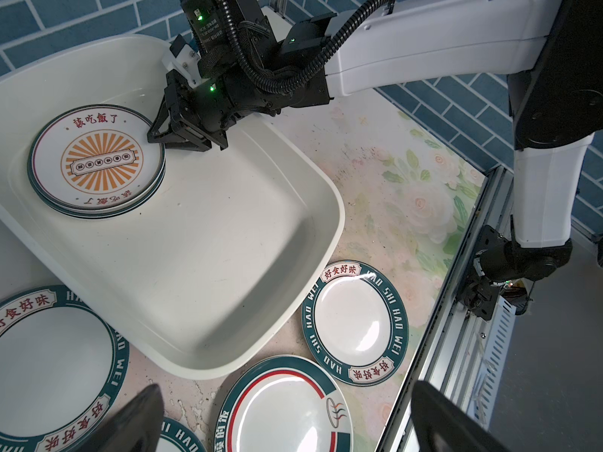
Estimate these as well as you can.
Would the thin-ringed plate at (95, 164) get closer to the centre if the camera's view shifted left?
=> Yes
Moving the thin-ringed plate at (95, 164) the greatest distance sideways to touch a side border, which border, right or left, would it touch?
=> Right
